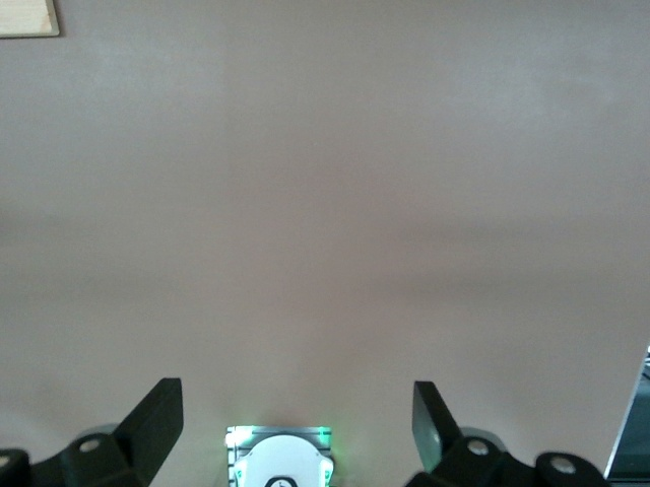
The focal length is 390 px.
The scene depth at pixel (x=283, y=134) is 583 millimetres.
The real-world distance between pixel (x=618, y=305) and pixel (x=268, y=358) is approximately 631 millimetres.
The vector from pixel (x=230, y=154) to pixel (x=283, y=134) has a length of 87 millimetres.
